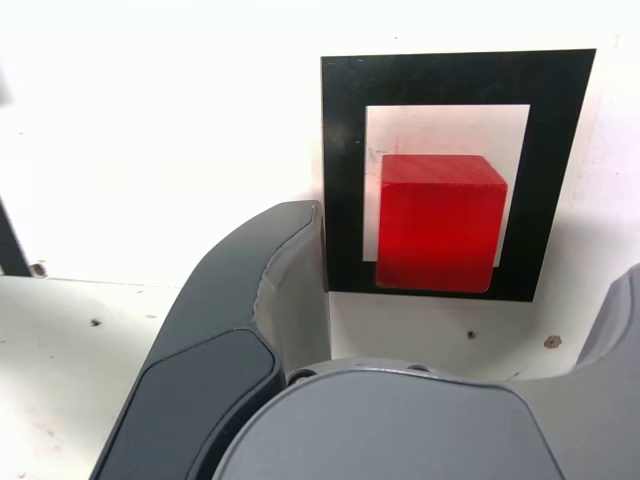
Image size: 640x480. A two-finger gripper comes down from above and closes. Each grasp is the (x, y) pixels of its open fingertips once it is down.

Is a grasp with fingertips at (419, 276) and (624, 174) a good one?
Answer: No

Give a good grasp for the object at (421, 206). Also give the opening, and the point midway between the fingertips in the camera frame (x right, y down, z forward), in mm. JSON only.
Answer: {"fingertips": [[354, 207], [508, 213]], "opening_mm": 62, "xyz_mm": [46, -12, 161]}

